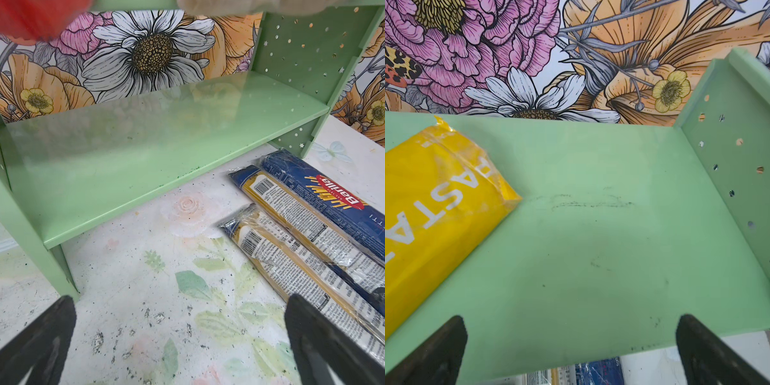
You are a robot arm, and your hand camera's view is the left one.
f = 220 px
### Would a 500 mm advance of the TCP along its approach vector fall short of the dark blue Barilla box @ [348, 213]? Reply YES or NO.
NO.

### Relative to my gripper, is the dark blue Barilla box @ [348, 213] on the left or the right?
right

